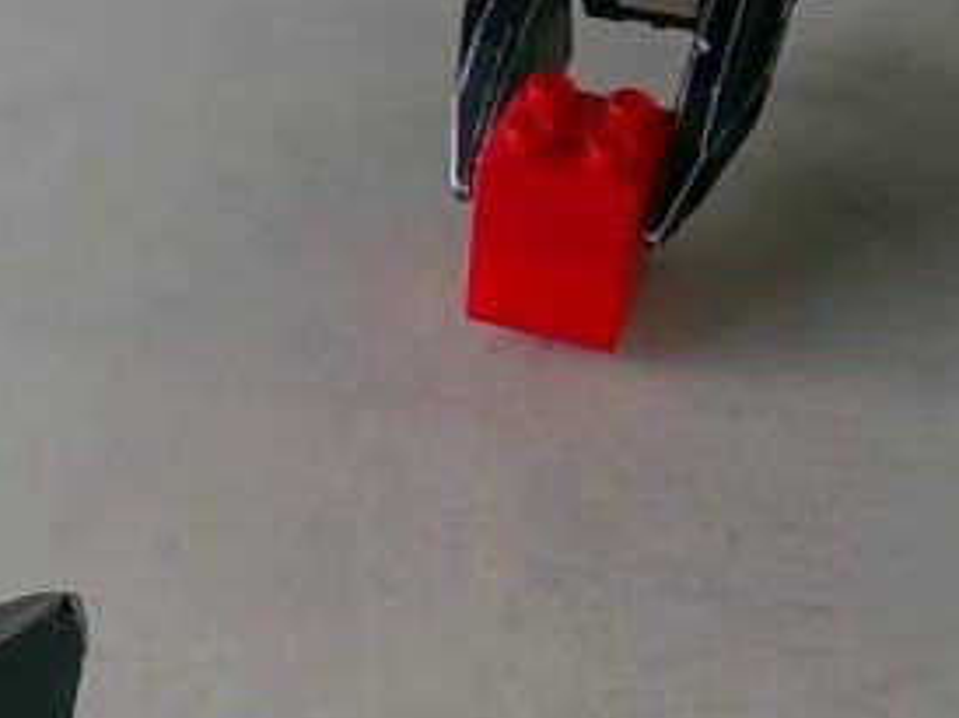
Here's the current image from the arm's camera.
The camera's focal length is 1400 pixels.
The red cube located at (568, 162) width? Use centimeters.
I'd say 3.2 centimeters.
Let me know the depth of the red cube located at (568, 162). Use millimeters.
Somewhere near 252 millimeters.
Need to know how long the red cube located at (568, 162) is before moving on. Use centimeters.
4.5 centimeters end to end.
